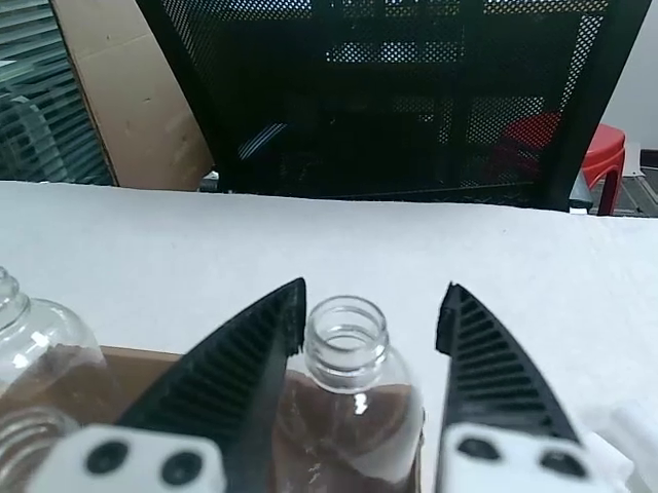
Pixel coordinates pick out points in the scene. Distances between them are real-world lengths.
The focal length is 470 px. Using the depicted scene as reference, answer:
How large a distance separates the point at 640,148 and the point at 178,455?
2.23 m

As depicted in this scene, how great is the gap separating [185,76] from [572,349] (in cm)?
47.1

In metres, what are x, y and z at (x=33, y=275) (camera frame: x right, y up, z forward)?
(-0.217, -0.027, 0.351)

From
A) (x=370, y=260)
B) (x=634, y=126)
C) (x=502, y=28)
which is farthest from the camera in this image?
(x=634, y=126)

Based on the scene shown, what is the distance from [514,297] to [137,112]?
82.2 centimetres

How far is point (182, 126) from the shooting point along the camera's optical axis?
103.9 cm

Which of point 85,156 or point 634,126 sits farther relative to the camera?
point 634,126

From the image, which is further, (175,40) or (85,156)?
(85,156)

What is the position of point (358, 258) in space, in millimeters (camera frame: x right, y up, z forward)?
(26, -13, 347)

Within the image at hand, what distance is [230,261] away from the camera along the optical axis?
35.2 cm

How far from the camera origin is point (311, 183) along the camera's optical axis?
0.60 m

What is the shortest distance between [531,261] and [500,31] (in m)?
0.25

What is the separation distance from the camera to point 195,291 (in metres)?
0.32

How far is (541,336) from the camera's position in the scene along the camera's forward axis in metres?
0.27

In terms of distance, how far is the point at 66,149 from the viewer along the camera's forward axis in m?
0.89

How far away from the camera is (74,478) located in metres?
0.07

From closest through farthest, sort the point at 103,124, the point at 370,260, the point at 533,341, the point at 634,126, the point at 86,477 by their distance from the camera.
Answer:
the point at 86,477 → the point at 533,341 → the point at 370,260 → the point at 103,124 → the point at 634,126

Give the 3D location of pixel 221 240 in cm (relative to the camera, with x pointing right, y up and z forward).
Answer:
(-8.1, 0.0, 37.5)

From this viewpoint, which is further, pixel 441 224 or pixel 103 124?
pixel 103 124

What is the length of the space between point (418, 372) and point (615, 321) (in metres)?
0.13

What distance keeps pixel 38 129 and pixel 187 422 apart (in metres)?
0.93

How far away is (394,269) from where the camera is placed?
13.17 inches

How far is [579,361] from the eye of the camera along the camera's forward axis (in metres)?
0.26
